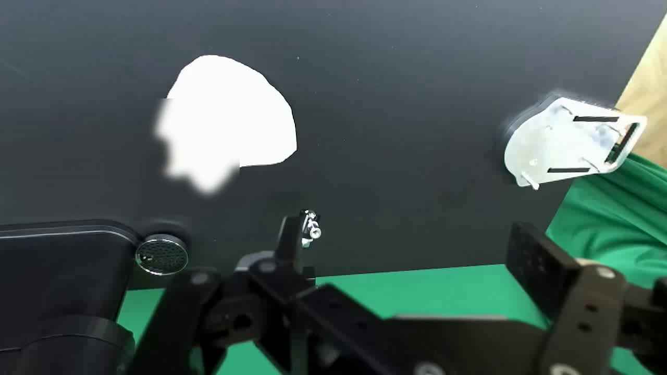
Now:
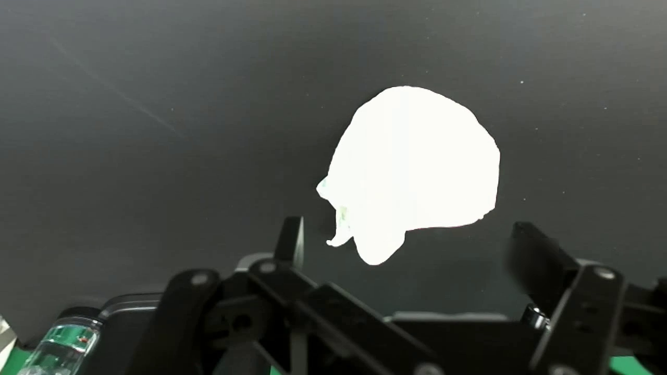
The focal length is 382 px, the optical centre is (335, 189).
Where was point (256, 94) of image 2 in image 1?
[95, 51]
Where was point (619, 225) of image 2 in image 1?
[385, 166]
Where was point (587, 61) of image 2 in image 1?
[337, 47]
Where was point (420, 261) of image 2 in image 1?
[248, 194]
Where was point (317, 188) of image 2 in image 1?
[154, 131]
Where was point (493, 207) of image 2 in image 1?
[295, 149]
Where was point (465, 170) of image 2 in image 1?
[268, 120]
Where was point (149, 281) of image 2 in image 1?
[12, 211]
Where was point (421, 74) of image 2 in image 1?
[224, 47]
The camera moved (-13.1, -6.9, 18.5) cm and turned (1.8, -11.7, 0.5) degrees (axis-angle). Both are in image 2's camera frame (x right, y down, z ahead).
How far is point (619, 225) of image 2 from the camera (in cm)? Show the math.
Match in image 1: (385, 166)
Lens distortion: small
Without the rotation = (385, 166) rotated by (-1.8, 11.7, -0.5) degrees = (467, 176)
Shift in x = 467 − 619 = -152 px
Pixels from centre = 467 − 335 = 132 px
Depth = (focal length × move right − pixels from centre × move ahead) ÷ shift = (382 × (-13.1) − 132 × 18.5) ÷ (-152) = (-5004.2 − 2442) ÷ (-152) = -7446.2 ÷ (-152) = 49.0 cm
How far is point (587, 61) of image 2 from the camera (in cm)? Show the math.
Match in image 1: (337, 47)
Lens distortion: small
Without the rotation = (337, 47) rotated by (-1.8, 11.7, -0.5) degrees = (415, 57)
Shift in x = 415 − 587 = -172 px
Pixels from centre = 415 − 335 = 80 px
Depth = (focal length × move right − pixels from centre × move ahead) ÷ shift = (382 × (-13.1) − 80 × 18.5) ÷ (-172) = (-5004.2 − 1480) ÷ (-172) = -6484.2 ÷ (-172) = 37.7 cm
